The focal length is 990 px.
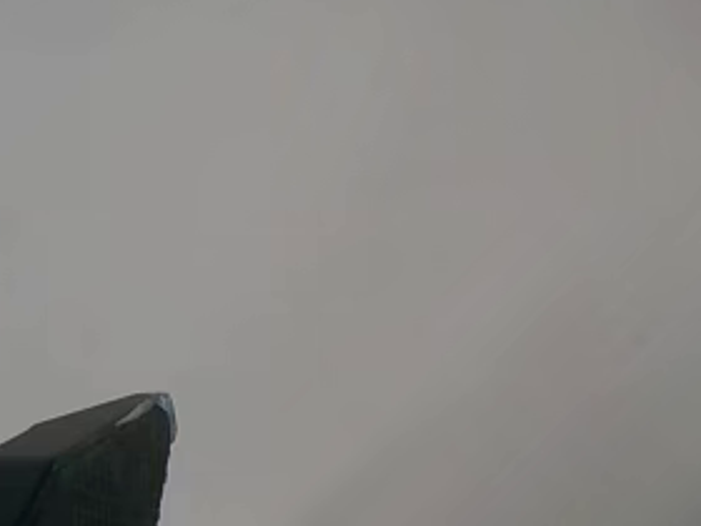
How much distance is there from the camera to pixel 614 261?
203 millimetres

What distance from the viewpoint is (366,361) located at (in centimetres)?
20.0

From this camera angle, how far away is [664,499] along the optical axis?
0.533ft

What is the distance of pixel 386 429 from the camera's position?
18.9 centimetres

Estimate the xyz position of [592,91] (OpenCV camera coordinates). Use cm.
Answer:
(5.7, -4.0, 23.3)

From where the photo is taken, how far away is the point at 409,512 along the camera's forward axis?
0.176 metres

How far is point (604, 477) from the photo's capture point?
17.0 cm

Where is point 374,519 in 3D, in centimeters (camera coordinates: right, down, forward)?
(0.4, 4.6, 17.6)

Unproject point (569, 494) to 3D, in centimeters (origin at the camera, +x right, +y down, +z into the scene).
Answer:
(3.9, 4.1, 17.0)

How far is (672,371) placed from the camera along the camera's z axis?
0.597ft

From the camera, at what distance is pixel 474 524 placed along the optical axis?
0.563ft

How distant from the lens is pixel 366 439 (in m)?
0.188
